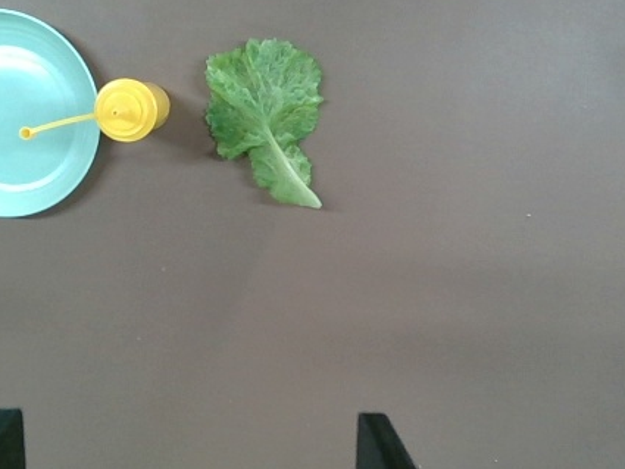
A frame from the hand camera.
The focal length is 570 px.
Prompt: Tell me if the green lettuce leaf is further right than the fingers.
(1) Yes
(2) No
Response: (1) Yes

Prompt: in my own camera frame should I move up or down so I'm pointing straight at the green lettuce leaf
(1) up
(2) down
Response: (1) up

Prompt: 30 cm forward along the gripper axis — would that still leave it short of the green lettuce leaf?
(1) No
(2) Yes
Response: (2) Yes

